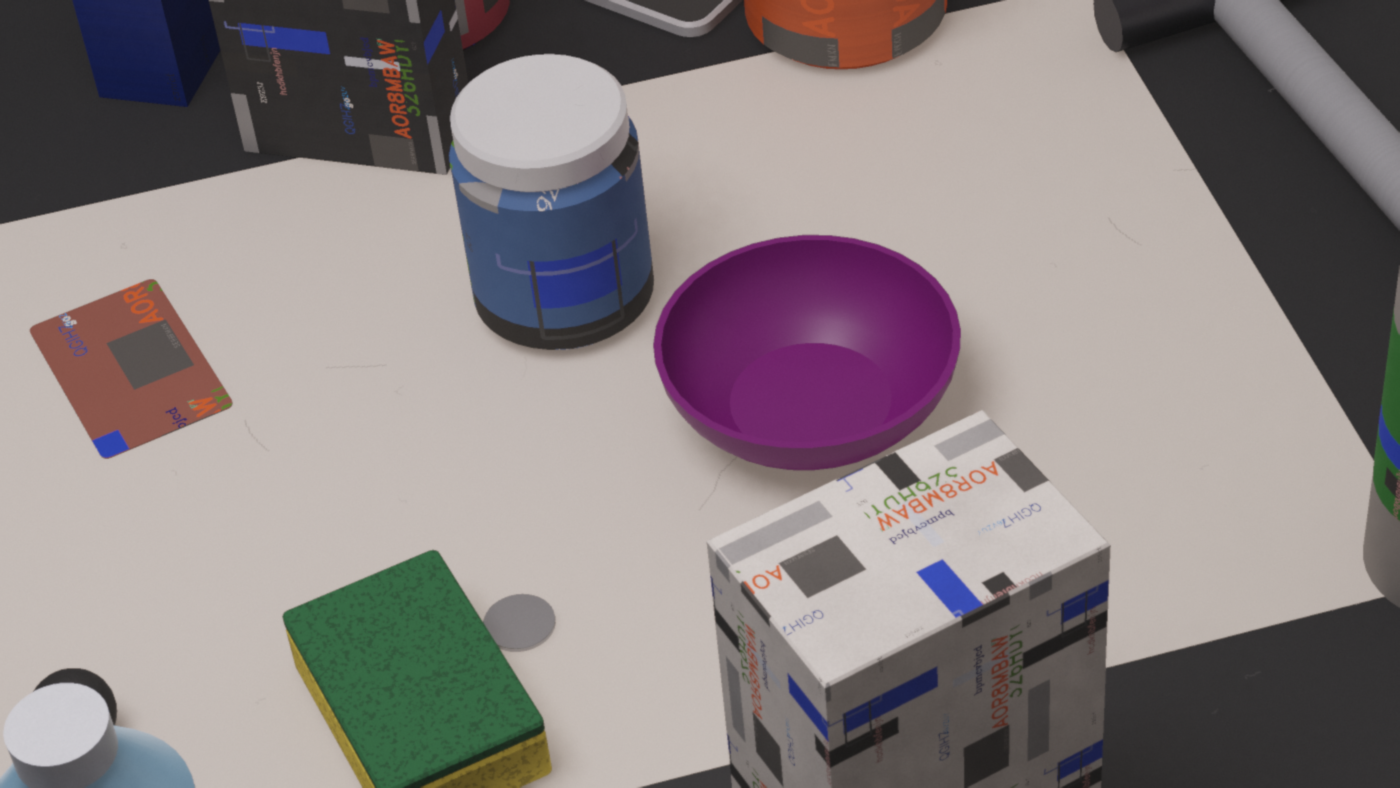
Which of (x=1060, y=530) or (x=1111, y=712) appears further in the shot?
(x=1111, y=712)

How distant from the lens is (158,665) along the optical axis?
102.4 cm

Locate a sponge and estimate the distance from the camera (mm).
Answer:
(416, 683), 971 mm

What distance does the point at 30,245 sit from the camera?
118.9 centimetres

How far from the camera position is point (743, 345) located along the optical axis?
1.106 m

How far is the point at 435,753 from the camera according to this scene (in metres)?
0.950

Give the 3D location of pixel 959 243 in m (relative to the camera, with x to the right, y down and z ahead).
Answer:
(0.102, -0.059, 1.149)

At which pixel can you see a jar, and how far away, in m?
[551, 202], 1.064 m

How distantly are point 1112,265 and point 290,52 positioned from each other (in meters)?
0.339

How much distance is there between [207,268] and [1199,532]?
0.411 m

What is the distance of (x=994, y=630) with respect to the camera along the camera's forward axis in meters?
0.810

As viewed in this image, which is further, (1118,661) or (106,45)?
(106,45)

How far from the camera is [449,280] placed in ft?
3.791

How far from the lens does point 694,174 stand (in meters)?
1.190

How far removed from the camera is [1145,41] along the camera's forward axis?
1.220 metres

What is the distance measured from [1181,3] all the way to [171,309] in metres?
0.433

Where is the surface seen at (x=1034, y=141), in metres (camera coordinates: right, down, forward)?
(0.136, -0.103, 1.190)

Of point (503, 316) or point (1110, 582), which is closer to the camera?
point (1110, 582)

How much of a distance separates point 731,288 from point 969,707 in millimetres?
313
